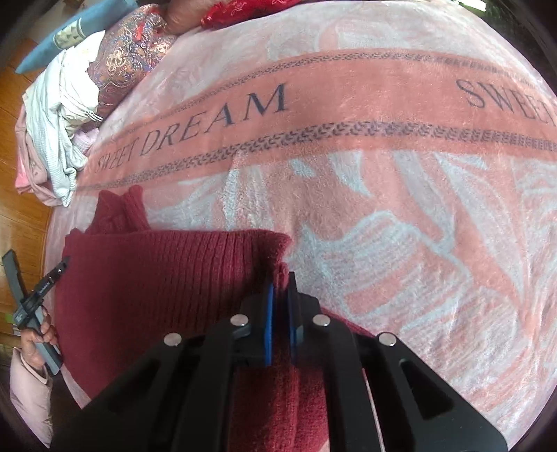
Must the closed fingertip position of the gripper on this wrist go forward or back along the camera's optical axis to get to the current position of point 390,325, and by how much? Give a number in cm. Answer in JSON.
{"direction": "back", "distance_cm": 3.3}

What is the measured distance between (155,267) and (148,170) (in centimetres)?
13.1

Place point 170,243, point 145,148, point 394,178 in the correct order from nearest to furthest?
point 394,178
point 170,243
point 145,148

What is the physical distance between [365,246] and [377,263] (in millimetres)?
12

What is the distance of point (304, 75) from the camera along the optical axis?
0.171 m

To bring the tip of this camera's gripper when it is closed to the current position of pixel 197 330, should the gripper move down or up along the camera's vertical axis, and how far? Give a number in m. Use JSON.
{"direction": "down", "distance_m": 0.028}

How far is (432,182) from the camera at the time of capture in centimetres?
10.7

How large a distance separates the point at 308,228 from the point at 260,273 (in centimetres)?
3.8

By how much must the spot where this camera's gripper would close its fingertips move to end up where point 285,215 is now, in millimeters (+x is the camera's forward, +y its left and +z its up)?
(4, -2, 44)

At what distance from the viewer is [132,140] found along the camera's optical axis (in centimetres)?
26.7

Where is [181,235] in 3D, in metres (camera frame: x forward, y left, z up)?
(0.145, 0.073, -0.005)

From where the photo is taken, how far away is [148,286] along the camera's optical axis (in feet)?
0.452

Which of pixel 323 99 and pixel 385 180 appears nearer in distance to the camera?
pixel 385 180

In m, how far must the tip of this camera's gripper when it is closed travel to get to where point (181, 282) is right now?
0.068

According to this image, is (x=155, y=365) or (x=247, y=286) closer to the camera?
(x=155, y=365)

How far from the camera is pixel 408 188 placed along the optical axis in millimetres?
111

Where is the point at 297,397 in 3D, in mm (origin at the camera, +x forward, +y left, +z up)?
(85, -9, -88)

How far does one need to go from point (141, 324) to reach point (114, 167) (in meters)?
0.276

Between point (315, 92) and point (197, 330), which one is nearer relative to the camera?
point (197, 330)

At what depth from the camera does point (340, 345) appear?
6.2 centimetres

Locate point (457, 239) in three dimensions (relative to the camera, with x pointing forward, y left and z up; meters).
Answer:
(0.094, -0.105, -0.006)

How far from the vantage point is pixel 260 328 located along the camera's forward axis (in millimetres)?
72

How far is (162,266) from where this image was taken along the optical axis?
0.454 feet

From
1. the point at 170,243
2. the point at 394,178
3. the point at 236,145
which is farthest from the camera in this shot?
the point at 236,145

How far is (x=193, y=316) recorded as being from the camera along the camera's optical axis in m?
0.120

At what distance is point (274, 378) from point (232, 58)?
364 millimetres
